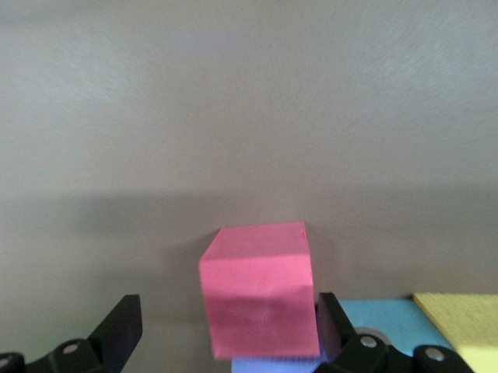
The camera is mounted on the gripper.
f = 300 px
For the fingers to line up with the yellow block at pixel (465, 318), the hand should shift 141 mm right.
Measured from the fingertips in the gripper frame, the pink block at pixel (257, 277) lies 14 mm right, 14 mm up and 6 mm back.
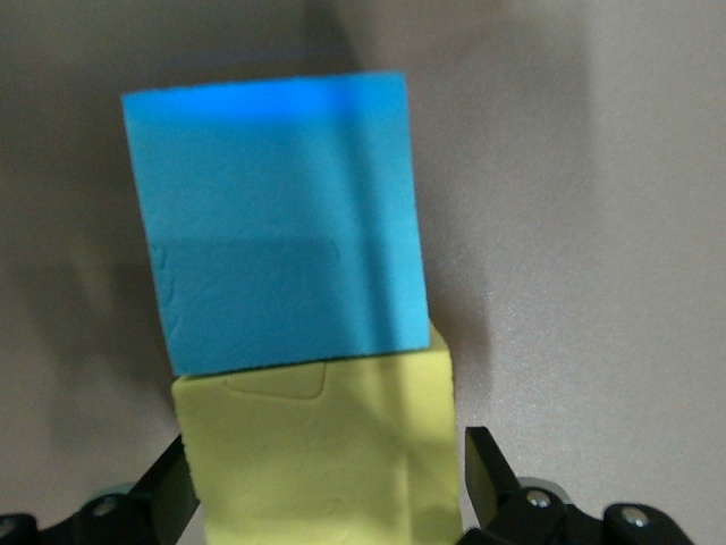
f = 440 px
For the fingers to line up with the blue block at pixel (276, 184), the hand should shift 8 mm left.
